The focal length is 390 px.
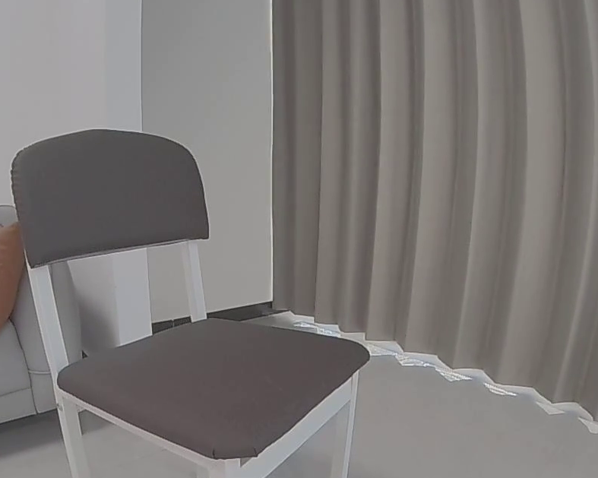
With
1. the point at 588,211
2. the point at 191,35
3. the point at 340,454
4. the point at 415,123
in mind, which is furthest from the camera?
the point at 191,35

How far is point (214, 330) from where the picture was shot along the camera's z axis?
2.286 ft

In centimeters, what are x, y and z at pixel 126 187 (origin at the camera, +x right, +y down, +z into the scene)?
(-28.7, -9.9, 64.8)

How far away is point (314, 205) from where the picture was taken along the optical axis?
2290mm

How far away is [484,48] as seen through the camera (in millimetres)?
1539

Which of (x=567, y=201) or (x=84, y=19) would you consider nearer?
(x=84, y=19)

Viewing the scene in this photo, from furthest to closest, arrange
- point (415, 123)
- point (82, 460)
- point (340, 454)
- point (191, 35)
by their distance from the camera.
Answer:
1. point (191, 35)
2. point (415, 123)
3. point (340, 454)
4. point (82, 460)

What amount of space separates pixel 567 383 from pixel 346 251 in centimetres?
119.2

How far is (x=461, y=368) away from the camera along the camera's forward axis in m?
1.62

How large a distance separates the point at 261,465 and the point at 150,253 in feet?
5.58

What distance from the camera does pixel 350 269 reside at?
2056 millimetres

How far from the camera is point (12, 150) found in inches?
56.07

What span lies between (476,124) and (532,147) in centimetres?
24.3

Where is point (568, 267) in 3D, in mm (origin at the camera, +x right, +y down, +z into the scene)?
(994, 45, 1345)

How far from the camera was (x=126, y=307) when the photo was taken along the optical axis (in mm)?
1139

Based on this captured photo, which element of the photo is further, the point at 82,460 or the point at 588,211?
the point at 588,211

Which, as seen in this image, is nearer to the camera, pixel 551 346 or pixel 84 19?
pixel 84 19

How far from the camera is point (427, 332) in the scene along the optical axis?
5.863 feet

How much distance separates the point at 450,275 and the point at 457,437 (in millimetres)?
775

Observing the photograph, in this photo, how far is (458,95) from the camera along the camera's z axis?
1700 mm

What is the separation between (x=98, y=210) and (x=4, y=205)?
1112 millimetres

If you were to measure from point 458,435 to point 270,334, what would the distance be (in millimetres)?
848

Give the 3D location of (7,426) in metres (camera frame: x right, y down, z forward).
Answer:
(-0.967, 0.567, 0.980)
